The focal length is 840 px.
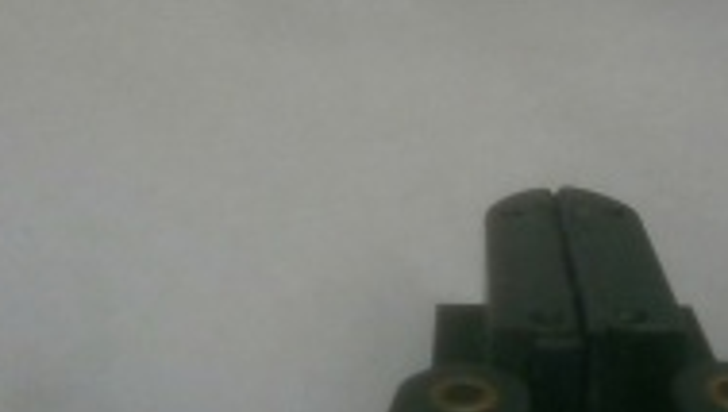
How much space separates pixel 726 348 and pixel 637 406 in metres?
0.07

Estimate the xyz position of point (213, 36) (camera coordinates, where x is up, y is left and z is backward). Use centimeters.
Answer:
(3.3, 2.9, -17.0)

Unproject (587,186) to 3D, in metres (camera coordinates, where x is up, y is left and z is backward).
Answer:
(0.004, -0.041, -0.148)

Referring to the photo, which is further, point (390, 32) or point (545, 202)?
point (390, 32)

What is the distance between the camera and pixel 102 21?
0.17 metres

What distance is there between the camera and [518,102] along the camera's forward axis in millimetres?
157

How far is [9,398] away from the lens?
14.8cm

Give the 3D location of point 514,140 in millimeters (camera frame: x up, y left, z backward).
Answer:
(12, -28, -154)

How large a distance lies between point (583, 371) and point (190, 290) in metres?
0.09

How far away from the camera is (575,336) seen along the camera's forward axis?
7.7cm

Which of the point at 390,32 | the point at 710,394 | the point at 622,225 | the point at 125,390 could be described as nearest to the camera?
the point at 710,394

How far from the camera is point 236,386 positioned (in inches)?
5.64

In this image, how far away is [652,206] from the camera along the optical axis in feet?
0.48

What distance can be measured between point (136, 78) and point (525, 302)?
0.364 feet

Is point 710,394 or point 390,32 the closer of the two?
point 710,394

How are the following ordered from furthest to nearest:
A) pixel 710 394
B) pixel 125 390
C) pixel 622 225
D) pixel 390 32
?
pixel 390 32 → pixel 125 390 → pixel 622 225 → pixel 710 394

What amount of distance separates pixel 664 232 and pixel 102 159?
0.340 feet

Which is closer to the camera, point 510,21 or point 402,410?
point 402,410

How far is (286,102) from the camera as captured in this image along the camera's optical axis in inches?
6.41

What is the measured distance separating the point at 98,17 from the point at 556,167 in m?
0.10

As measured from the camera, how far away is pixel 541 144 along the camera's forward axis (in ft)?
0.50

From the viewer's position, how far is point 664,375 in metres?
0.07

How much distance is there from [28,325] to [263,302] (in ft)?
0.13
